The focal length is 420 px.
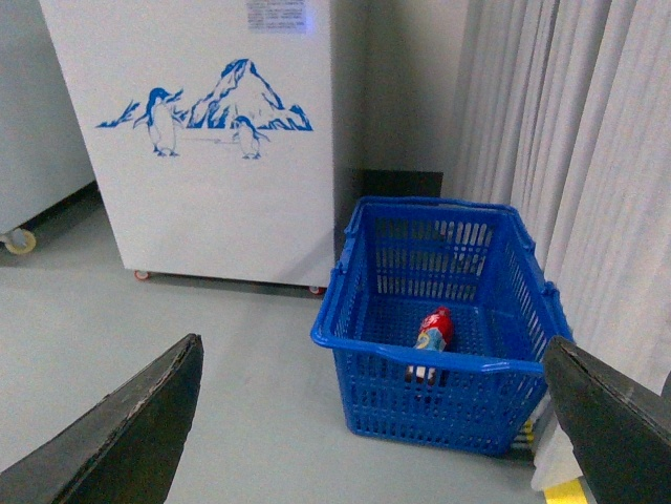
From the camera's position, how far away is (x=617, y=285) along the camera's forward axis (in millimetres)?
459

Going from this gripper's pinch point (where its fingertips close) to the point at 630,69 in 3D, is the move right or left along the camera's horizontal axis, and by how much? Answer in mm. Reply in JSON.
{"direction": "right", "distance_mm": 308}

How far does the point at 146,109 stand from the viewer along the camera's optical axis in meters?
0.768

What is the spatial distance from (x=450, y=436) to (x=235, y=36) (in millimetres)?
723

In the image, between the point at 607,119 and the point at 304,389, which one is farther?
the point at 304,389

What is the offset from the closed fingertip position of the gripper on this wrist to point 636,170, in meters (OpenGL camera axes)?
(0.309, 0.114, -0.334)

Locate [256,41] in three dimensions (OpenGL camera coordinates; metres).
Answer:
(-0.131, 0.353, -0.680)

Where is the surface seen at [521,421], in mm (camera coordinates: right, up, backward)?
(253, -224, -565)

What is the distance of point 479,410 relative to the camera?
0.578 metres

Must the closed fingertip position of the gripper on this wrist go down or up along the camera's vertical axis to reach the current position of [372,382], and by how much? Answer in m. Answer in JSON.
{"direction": "down", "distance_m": 0.156}

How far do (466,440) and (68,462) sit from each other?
2.187 feet

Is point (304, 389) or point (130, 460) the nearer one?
point (130, 460)

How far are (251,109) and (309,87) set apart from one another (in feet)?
0.374

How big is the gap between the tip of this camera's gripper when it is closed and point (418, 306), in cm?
83.1

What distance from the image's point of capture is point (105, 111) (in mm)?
782

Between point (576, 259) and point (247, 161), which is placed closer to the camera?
point (576, 259)

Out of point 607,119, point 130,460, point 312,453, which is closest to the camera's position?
point 130,460

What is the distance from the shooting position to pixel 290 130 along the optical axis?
2.455 feet

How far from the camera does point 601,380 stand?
8.2cm

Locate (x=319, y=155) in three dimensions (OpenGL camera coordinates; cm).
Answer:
(-3.1, 18.5, -76.4)

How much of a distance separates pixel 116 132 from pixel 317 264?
0.468 m

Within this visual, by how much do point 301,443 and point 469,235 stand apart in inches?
19.54

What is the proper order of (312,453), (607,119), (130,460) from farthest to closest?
(312,453)
(607,119)
(130,460)

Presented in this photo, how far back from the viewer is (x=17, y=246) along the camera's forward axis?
42.08 inches

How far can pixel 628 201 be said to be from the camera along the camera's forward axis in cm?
44.6

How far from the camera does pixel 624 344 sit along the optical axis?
462mm

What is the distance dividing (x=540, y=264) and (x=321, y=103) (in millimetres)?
454
